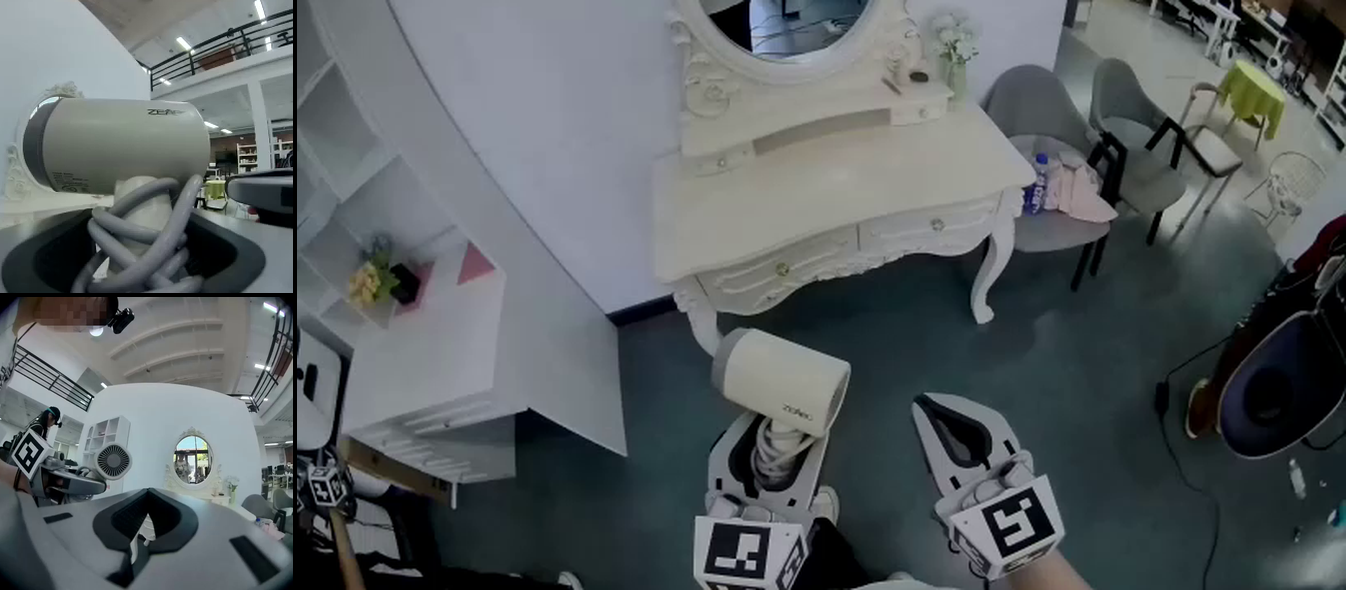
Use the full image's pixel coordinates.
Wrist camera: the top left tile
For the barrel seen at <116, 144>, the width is 61 mm.
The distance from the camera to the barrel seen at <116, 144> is 97 mm.
